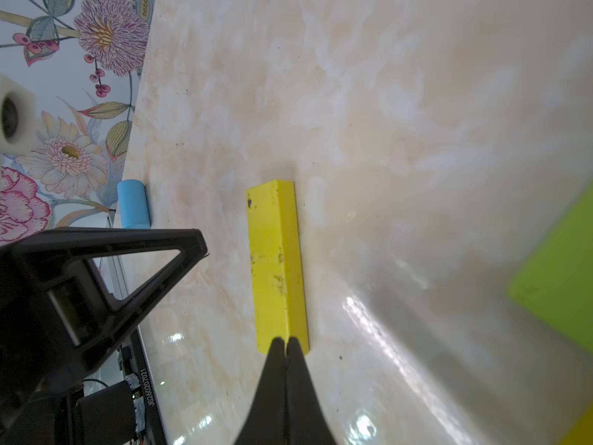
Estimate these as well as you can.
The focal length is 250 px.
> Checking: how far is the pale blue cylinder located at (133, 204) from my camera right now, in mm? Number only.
292
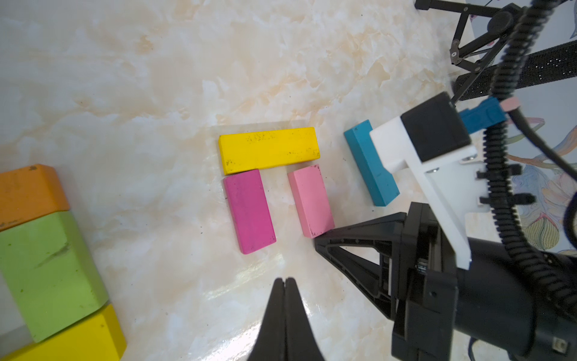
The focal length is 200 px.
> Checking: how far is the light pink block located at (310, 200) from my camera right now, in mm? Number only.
185
